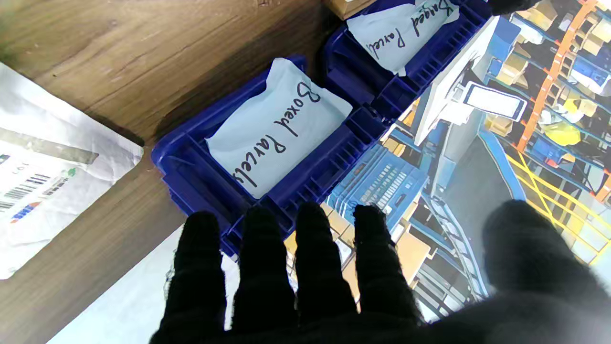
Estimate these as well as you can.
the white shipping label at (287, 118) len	5.0 in
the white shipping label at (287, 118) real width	3.2 in
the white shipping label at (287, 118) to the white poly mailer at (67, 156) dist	6.7 in
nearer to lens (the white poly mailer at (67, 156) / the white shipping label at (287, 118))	the white poly mailer
